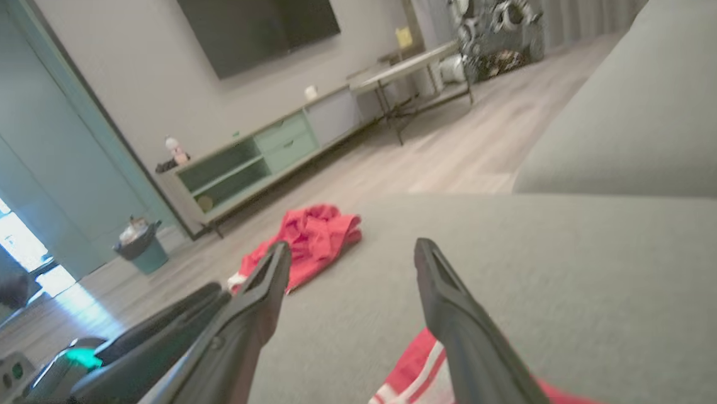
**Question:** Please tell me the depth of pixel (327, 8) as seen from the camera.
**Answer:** 2.680 m.

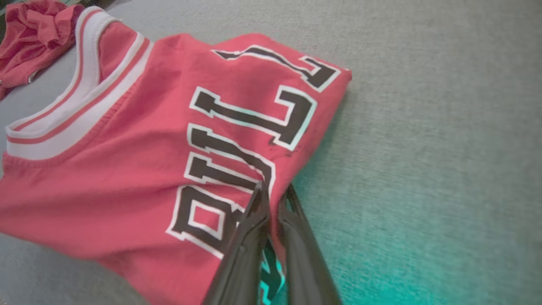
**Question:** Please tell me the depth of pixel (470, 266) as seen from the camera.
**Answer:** 0.078 m.

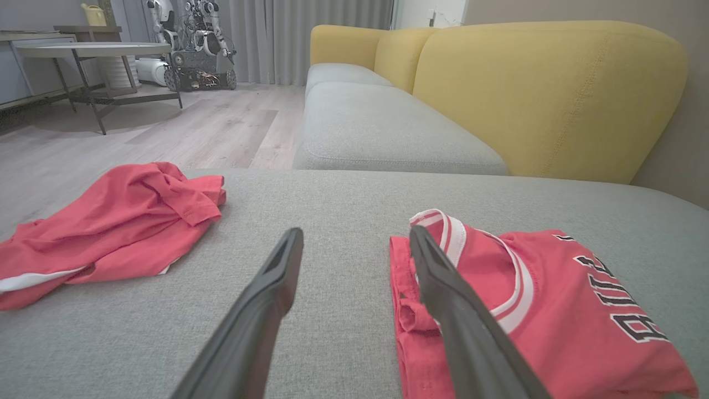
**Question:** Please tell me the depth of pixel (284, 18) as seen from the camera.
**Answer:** 3.116 m.

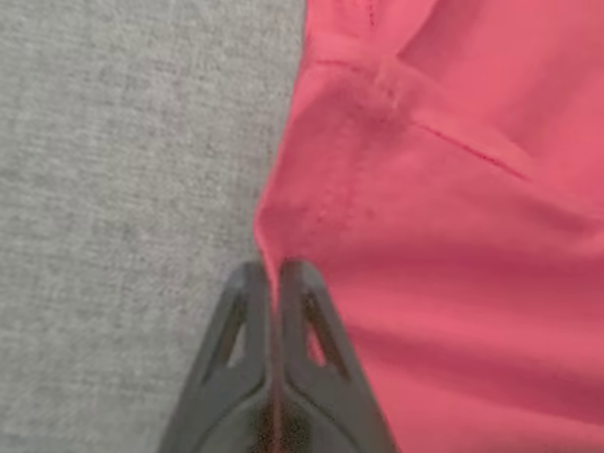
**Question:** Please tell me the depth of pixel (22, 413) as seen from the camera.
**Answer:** 0.093 m.

